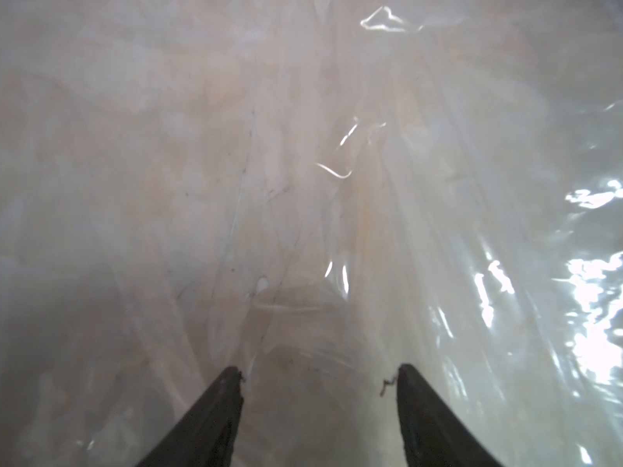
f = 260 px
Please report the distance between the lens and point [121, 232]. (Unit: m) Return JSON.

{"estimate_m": 0.126}

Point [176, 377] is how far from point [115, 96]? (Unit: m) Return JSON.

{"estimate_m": 0.137}

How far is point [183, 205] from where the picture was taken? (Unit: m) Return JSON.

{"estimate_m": 0.131}

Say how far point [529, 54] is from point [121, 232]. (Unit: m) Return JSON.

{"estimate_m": 0.264}

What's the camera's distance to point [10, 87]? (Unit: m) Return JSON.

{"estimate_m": 0.138}

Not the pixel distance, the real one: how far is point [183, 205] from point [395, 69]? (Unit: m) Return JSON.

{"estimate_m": 0.143}

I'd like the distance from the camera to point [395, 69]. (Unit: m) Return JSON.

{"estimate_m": 0.158}

